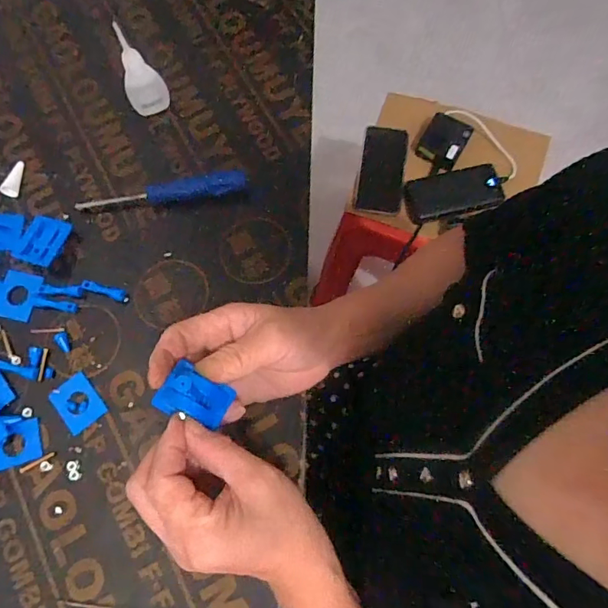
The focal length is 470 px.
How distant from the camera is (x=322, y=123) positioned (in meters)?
1.399

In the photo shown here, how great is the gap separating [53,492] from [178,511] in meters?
0.173

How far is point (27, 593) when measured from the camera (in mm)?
344

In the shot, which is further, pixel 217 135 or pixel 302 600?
pixel 217 135

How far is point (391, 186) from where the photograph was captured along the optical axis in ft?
2.624

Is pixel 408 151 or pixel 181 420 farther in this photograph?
pixel 408 151

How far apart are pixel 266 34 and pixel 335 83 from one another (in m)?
1.054

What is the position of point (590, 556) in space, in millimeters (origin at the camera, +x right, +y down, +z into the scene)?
(117, 104, 193)

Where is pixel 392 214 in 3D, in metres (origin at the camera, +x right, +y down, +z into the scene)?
(0.149, -0.152, 0.792)

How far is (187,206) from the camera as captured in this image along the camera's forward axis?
421mm

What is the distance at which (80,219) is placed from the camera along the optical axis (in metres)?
0.428

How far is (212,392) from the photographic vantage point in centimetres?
30.4

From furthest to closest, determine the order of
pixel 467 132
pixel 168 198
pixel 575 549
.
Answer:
pixel 467 132
pixel 168 198
pixel 575 549

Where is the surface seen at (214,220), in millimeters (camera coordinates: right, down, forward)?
(-81, -74, 420)

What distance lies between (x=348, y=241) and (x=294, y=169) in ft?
1.344

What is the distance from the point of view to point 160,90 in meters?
0.441

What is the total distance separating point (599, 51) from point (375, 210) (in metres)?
1.119

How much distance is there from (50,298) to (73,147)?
0.509ft

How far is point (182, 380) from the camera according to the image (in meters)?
0.302

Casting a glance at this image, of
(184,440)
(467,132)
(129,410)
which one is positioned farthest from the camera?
(467,132)

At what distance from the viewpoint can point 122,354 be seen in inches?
15.49

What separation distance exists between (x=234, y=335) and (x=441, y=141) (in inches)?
24.74

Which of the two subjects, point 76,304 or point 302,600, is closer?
point 302,600
